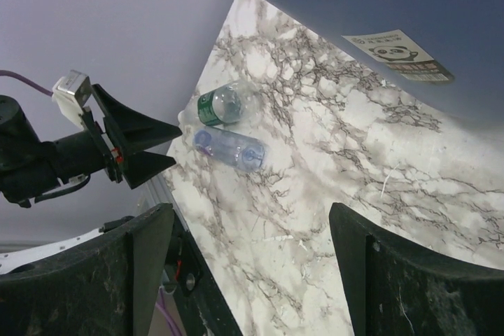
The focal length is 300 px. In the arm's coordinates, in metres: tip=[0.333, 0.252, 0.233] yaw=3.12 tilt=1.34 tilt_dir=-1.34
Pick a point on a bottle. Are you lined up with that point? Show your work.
Bottle: at (233, 148)
Spot straight below the gripper: (424, 240)
Gap right in the picture: about -0.274 m
Gap up in the picture: about 0.182 m
Picture right, in the arm's axes = (cos(yaw), sin(yaw)) = (cos(3.12), sin(3.12)) = (-1.000, 0.022)
Picture up, in the arm's axes = (-sin(yaw), cos(yaw)) = (-0.022, -1.000)
Move = gap right * picture right + gap up * picture up = -0.274 * (-1.000, 0.022) + 0.182 * (-0.022, -1.000) = (0.270, -0.188) m
New position = tip + move = (0.333, 0.252) + (0.270, -0.188) = (0.603, 0.064) m
Length of the move = sqrt(0.270^2 + (-0.188)^2) = 0.329 m
Lined up (within 0.02 m)? 0.329 >= 0.02, so no
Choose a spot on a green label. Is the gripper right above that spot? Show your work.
Green label: at (206, 113)
Spot straight below the gripper: (424, 240)
Gap right in the picture: about -0.303 m
Gap up in the picture: about 0.248 m
Picture right, in the arm's axes = (cos(yaw), sin(yaw)) = (cos(3.12), sin(3.12)) = (-1.000, 0.022)
Picture up, in the arm's axes = (-sin(yaw), cos(yaw)) = (-0.022, -1.000)
Move = gap right * picture right + gap up * picture up = -0.303 * (-1.000, 0.022) + 0.248 * (-0.022, -1.000) = (0.298, -0.255) m
New position = tip + move = (0.333, 0.252) + (0.298, -0.255) = (0.631, -0.003) m
Length of the move = sqrt(0.298^2 + (-0.255)^2) = 0.392 m
Lined up (within 0.02 m)? 0.392 >= 0.02, so no
